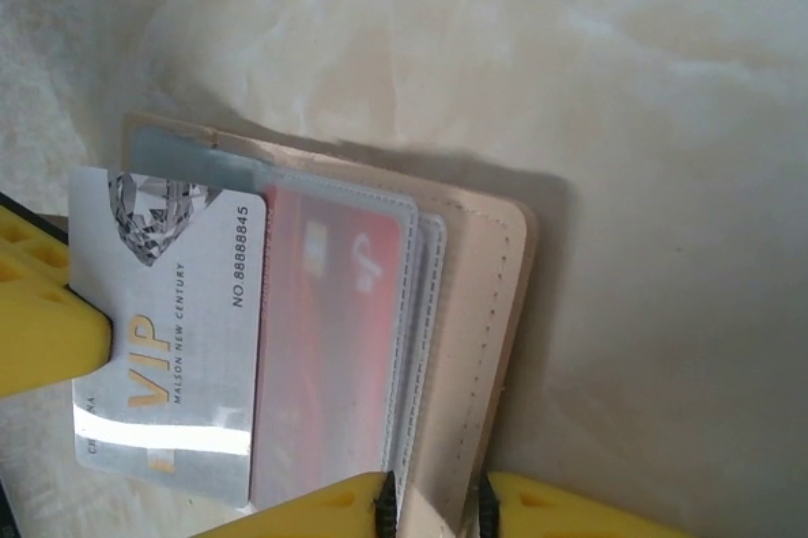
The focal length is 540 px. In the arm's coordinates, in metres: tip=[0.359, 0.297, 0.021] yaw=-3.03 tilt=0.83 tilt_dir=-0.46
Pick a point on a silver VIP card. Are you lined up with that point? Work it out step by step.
Silver VIP card: pixel (165, 250)
Where the gripper would land if it went straight down: (447, 494)
Offset right in the picture: about -0.077 m
Offset up in the picture: about 0.046 m
Picture right, in the arm's axes = (cos(yaw), sin(yaw)) = (cos(-3.03), sin(-3.03)) = (-0.994, -0.111)
Picture up, in the arm's axes = (-sin(yaw), cos(yaw)) = (0.111, -0.994)
Move = offset right * picture right + offset up * picture up = -0.077 * (-0.994, -0.111) + 0.046 * (0.111, -0.994) = (0.082, -0.037) m
Goal = tip + move = (0.359, 0.297) + (0.082, -0.037) = (0.441, 0.260) m
Distance to move = sqrt(0.082^2 + (-0.037)^2) = 0.090 m
Lined up (within 0.02 m)? 0.090 >= 0.02, so no
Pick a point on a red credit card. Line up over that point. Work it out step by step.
Red credit card: pixel (333, 253)
Where the gripper would land if it went straight down: (447, 494)
Offset right in the picture: about -0.026 m
Offset up in the picture: about 0.044 m
Picture right, in the arm's axes = (cos(yaw), sin(yaw)) = (cos(-3.03), sin(-3.03)) = (-0.994, -0.111)
Picture up, in the arm's axes = (-sin(yaw), cos(yaw)) = (0.111, -0.994)
Move = offset right * picture right + offset up * picture up = -0.026 * (-0.994, -0.111) + 0.044 * (0.111, -0.994) = (0.031, -0.041) m
Goal = tip + move = (0.359, 0.297) + (0.031, -0.041) = (0.390, 0.256) m
Distance to move = sqrt(0.031^2 + (-0.041)^2) = 0.051 m
Already lined up (within 0.02 m)? 0.051 >= 0.02, so no
